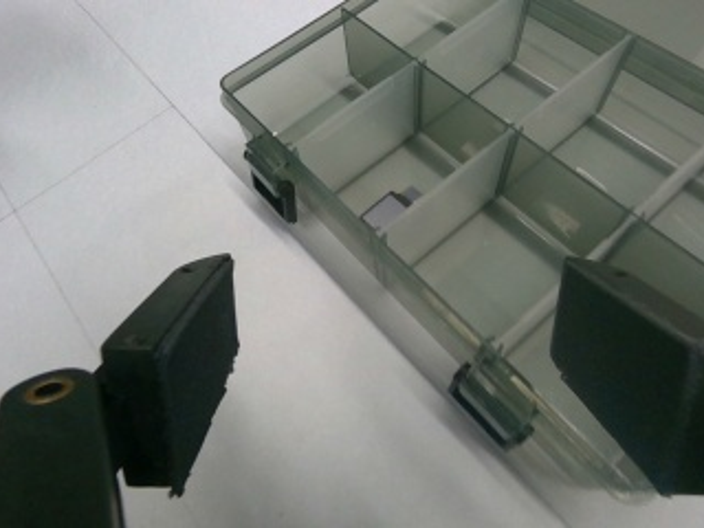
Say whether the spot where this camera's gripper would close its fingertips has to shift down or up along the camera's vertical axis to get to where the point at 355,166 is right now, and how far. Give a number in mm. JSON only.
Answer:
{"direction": "up", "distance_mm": 48}

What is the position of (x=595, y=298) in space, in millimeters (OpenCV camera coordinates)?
(44, 6, 86)

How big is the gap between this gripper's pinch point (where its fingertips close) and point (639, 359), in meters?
0.05

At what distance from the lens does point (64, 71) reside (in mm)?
269

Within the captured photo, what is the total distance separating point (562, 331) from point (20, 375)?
0.666ft

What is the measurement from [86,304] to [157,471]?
6.17 inches

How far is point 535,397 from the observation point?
0.408 ft

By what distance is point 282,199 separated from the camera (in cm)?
18.7

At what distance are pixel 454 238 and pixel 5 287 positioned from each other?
0.648ft

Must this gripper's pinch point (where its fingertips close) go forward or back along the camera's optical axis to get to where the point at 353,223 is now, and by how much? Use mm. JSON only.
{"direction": "forward", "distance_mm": 45}

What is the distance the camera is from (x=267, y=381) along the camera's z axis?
0.18 m

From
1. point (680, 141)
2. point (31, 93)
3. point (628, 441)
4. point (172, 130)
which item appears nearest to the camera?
point (628, 441)

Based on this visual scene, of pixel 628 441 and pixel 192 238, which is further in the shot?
pixel 192 238

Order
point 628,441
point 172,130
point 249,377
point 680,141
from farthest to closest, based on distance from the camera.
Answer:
point 172,130 → point 680,141 → point 249,377 → point 628,441

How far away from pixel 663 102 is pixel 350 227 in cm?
16.0

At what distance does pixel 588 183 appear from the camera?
152mm

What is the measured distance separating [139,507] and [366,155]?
15.9cm

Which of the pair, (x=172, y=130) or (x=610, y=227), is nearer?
(x=610, y=227)

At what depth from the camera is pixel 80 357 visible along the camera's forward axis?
192mm

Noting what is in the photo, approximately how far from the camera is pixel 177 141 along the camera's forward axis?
0.24 m

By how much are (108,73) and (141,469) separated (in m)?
0.26

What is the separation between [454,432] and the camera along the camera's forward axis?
16.4cm

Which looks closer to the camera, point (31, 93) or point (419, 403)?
point (419, 403)

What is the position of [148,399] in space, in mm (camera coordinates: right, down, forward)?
(-29, 19, 68)

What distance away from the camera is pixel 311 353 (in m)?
0.18

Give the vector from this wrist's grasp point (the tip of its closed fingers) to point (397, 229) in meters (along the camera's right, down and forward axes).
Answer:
(0.006, -0.018, 0.044)

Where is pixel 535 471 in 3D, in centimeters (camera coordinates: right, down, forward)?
(6.0, 6.8, 15.6)
